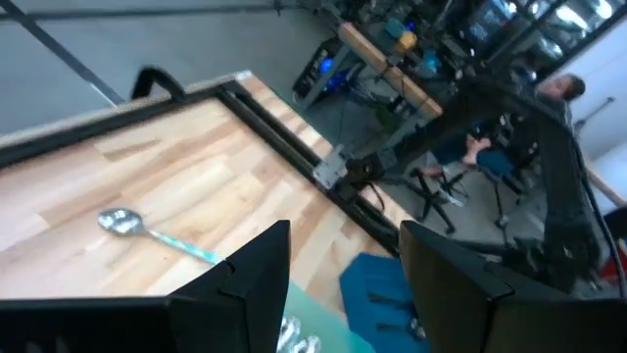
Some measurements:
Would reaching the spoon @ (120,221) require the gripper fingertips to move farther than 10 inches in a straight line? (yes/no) yes
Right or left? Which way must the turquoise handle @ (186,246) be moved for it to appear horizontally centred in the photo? right
